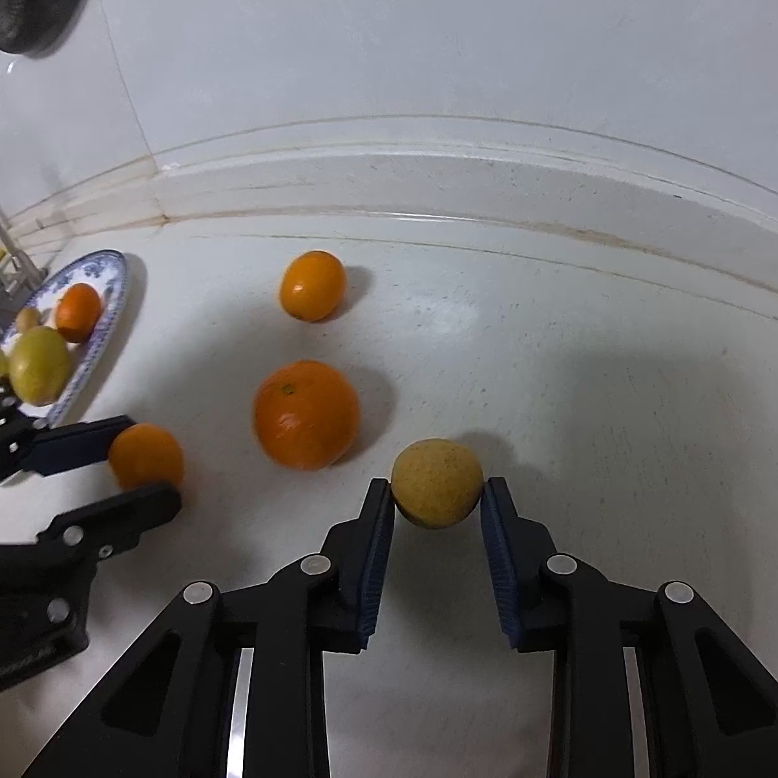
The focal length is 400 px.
<question>Estimate the camera's range to the blue-patterned white plate. (Unit: cm) No need to be exact.</question>
<answer>23</answer>
<question>how wide the small tan fruit at 436,475 is? (Unit: cm) No need to be exact.</question>
<answer>3</answer>
<question>Tell me how far it is between the blue-patterned white plate at 102,269 and the small tan fruit at 436,475. (Unit: cm) No need to be exact.</question>
<answer>32</answer>
